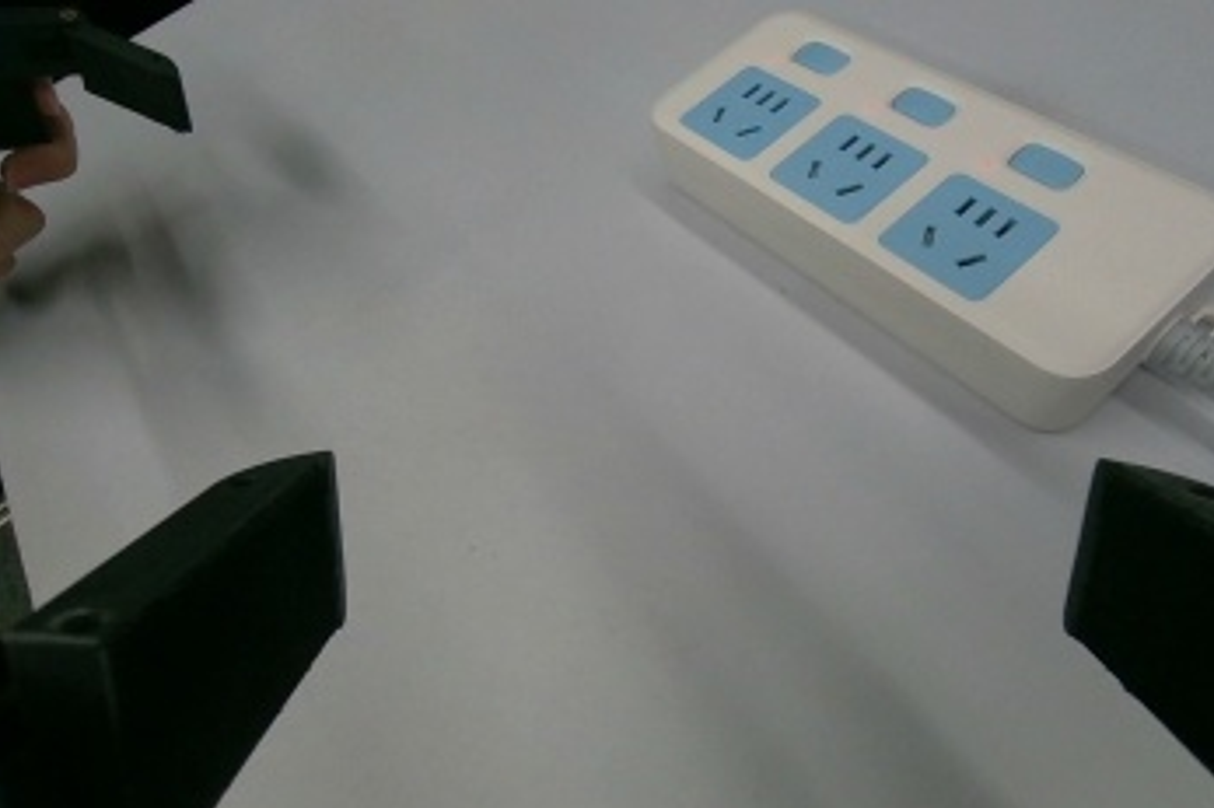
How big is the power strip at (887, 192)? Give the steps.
Real size ~ 16.3 cm
Endpoints: (675, 86), (1164, 330)
Size in pixels = sqrt((1164 - 675)**2 + (330 - 86)**2) = 546 px
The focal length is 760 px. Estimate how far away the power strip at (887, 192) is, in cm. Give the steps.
Depth = focal length * real size / size in pixels = 760 * 16.3 / 546 = 22.7 cm
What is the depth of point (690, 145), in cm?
24.3
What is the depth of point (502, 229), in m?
0.288
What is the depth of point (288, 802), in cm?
20.4
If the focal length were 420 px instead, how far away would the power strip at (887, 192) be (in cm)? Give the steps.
Depth = focal length * real size / size in pixels = 420 * 16.3 / 546 = 12.5 cm
